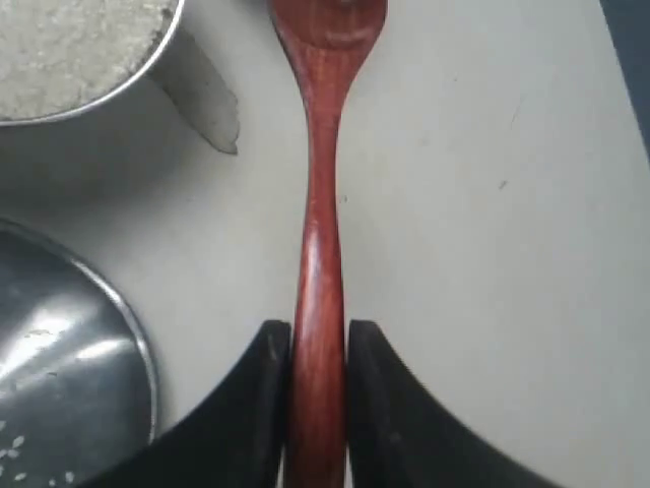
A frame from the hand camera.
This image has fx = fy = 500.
z offset the surface at (387, 95) from the surface at (316, 334) (centimeters) = 21.9
farther of the surface at (55, 287) and the surface at (336, 62) = surface at (55, 287)
camera depth of the spoon at (320, 235) (centimeters) = 11.6
the surface at (186, 462) vs the surface at (66, 233) farther = surface at (66, 233)
